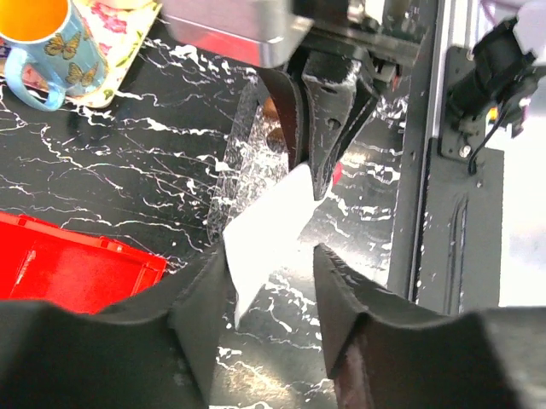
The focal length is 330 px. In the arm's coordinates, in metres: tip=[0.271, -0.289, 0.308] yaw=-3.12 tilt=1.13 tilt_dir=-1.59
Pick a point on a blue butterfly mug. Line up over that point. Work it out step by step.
Blue butterfly mug: pixel (74, 72)
Spot straight below the gripper: (268, 253)
Offset right in the image ≈ -0.228 m
Offset up in the image ≈ 0.245 m
Image right, in the arm's axes = (cos(yaw), sin(yaw)) = (cos(-3.12), sin(-3.12)) = (-1.000, -0.022)
Image up, in the arm's axes = (-sin(yaw), cos(yaw)) = (0.022, -1.000)
Move = offset right × image right + offset up × image up = -0.228 × (-1.000, -0.022) + 0.245 × (0.022, -1.000) = (0.233, -0.240) m
Goal = tip + move = (0.271, -0.289) + (0.233, -0.240) = (0.504, -0.529) m
Length of the move = √(0.233² + (-0.240)²) = 0.334 m
Lined up to begin with (within 0.02 m)? 0.334 ≥ 0.02, so no
